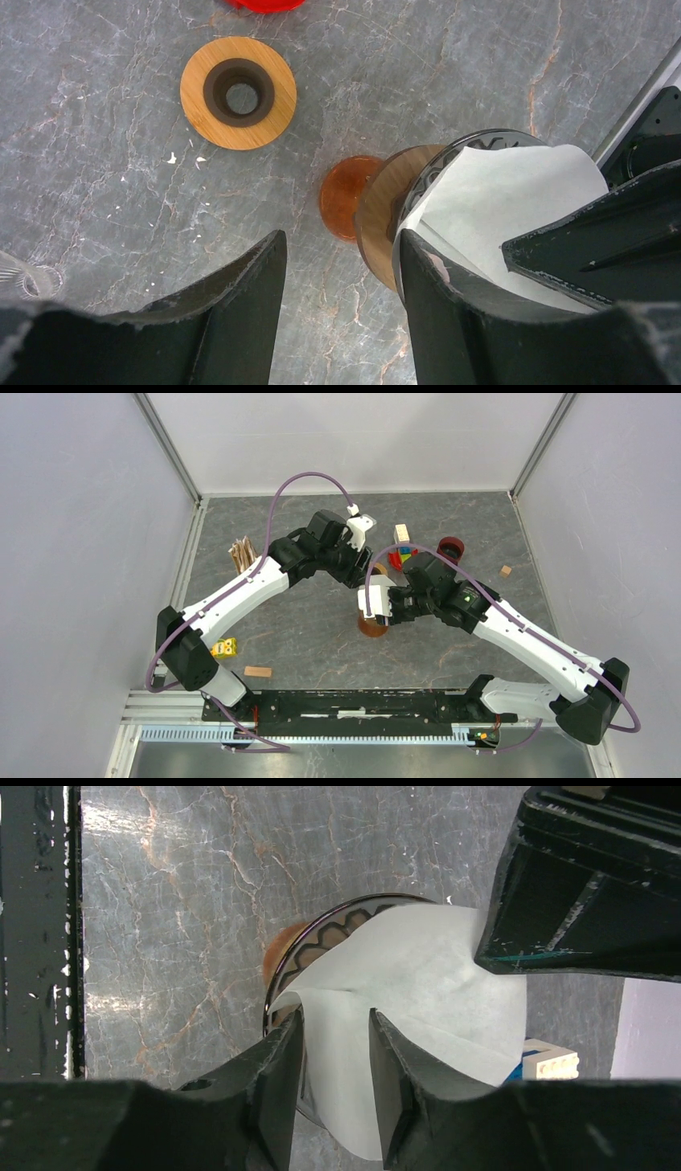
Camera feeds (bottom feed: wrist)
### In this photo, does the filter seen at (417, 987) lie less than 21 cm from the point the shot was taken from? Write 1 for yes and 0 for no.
1

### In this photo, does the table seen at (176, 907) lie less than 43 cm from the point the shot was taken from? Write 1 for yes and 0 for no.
1

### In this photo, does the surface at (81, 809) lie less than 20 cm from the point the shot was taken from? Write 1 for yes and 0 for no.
0

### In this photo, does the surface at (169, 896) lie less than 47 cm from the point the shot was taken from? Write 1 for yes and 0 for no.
1

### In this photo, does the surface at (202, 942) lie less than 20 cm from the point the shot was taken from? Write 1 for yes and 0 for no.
0

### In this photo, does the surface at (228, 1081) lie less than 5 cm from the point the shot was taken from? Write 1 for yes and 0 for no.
0

